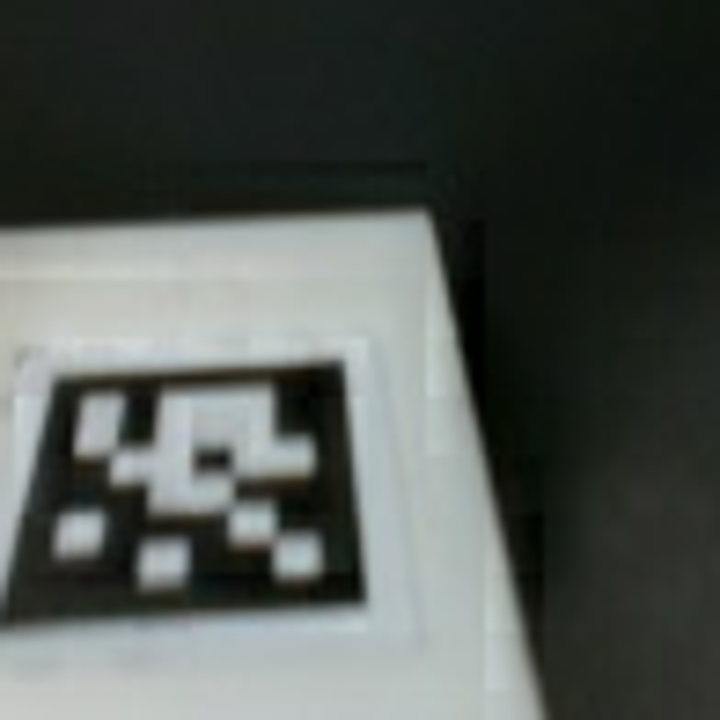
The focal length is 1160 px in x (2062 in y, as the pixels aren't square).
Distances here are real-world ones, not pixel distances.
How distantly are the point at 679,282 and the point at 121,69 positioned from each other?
47 mm

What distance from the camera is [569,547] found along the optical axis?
100 millimetres

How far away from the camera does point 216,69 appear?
9.6cm

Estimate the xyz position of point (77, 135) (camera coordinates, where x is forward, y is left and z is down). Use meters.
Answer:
(0.099, 0.024, -0.011)

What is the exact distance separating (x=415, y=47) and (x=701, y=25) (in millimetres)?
22

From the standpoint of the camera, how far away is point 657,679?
101 mm

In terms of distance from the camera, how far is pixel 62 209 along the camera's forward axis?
0.329ft

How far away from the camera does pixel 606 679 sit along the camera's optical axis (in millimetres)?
102

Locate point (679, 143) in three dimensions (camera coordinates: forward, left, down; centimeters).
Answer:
(9.2, -2.5, -1.0)

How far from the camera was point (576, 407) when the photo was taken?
98mm

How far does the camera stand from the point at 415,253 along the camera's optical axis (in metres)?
0.095

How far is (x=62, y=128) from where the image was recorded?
0.324ft

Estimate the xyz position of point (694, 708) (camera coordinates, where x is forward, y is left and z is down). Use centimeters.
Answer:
(10.1, -2.9, 1.7)

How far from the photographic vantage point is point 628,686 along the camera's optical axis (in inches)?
4.02

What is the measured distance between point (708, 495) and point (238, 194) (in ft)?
0.137
